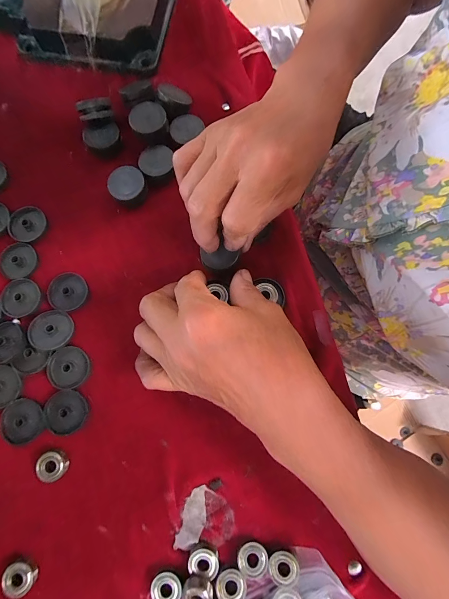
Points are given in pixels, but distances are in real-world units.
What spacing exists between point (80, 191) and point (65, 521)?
272mm

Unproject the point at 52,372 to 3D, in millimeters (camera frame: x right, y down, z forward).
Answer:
(-139, 58, 228)

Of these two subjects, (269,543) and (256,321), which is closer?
(256,321)

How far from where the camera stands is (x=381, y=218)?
0.221 m

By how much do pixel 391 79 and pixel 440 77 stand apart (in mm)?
42

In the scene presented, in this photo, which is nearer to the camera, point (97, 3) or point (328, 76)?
point (328, 76)

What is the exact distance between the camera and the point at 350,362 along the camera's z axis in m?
0.343

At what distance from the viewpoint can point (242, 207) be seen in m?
0.179

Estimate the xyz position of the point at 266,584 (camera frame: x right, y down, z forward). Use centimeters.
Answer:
(3.0, 20.0, 19.9)

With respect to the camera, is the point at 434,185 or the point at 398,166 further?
the point at 398,166

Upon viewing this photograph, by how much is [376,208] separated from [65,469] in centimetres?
31.9

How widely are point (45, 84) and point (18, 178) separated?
0.113 m

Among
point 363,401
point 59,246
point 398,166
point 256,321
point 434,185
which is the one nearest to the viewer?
point 256,321

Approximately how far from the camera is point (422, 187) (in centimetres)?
19.7

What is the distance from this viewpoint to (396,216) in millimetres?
211

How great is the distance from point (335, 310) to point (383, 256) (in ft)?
0.356

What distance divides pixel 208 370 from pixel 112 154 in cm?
22.7

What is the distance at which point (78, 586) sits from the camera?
20.2cm

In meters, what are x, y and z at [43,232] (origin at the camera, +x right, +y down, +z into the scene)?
(-0.164, -0.060, 0.255)

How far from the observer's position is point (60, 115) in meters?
0.285

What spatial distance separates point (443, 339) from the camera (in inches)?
7.93

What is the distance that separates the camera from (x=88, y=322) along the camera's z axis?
0.240 meters

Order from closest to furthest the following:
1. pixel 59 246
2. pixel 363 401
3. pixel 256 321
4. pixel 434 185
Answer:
pixel 256 321, pixel 434 185, pixel 59 246, pixel 363 401
